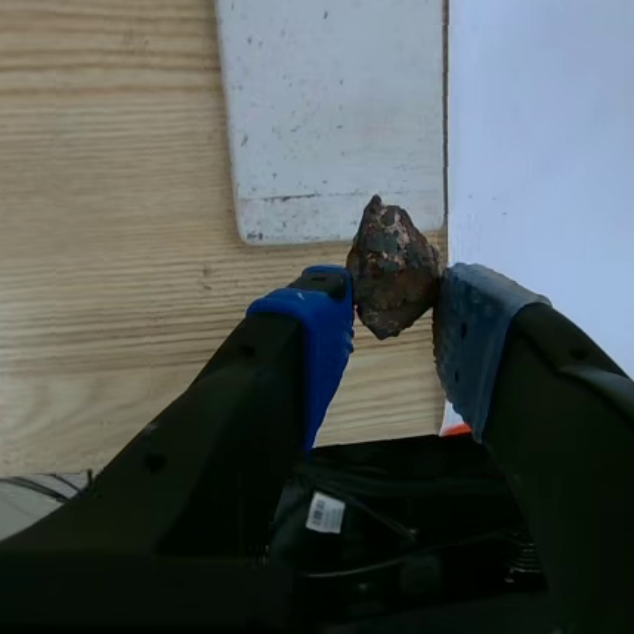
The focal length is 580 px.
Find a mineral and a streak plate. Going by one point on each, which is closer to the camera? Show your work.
Mineral: pixel (392, 268), depth ≈ 13.2 cm
Streak plate: pixel (333, 95), depth ≈ 15.8 cm
Depths: 13.2 < 15.8
Answer: mineral
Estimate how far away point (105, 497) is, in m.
0.071
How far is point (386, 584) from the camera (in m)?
0.447
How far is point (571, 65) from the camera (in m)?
0.176
